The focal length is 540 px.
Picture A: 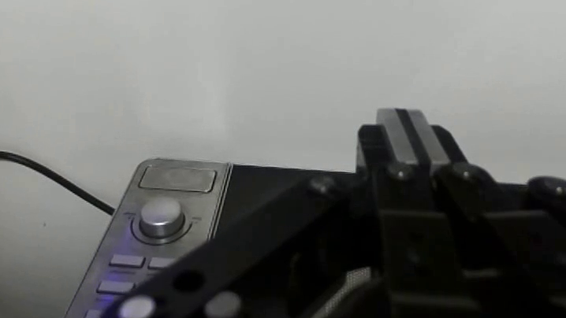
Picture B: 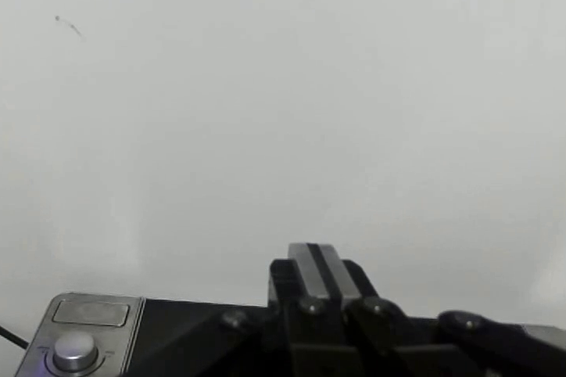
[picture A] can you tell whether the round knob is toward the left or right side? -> left
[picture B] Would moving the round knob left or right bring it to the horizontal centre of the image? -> right
